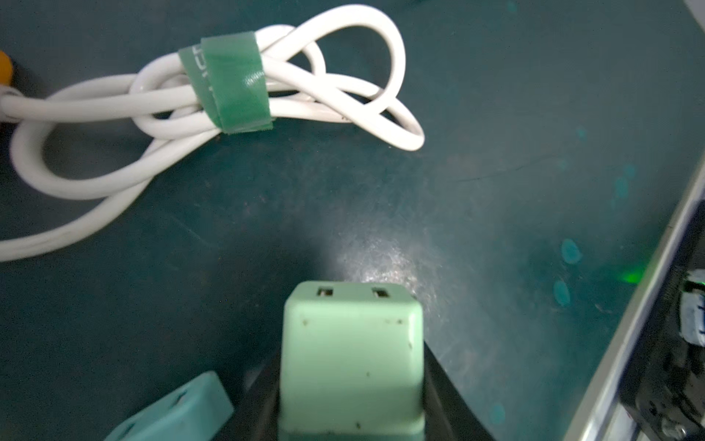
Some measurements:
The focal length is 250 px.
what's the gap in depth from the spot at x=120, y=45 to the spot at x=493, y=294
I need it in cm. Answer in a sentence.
With the spot at x=120, y=45 set to zero depth, the spot at x=493, y=294 sits at 4.5 cm.

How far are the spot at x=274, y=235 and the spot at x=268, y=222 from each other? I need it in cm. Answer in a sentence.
The straight-line distance between the spot at x=274, y=235 and the spot at x=268, y=222 is 0.7 cm.

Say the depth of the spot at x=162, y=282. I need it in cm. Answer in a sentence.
From the viewpoint of this photo, the spot at x=162, y=282 is 10.6 cm away.

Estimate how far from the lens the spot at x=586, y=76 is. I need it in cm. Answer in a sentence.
The spot at x=586, y=76 appears at a camera distance of 19.6 cm.

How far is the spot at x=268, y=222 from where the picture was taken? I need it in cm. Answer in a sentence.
The image puts the spot at x=268, y=222 at a depth of 12.0 cm.

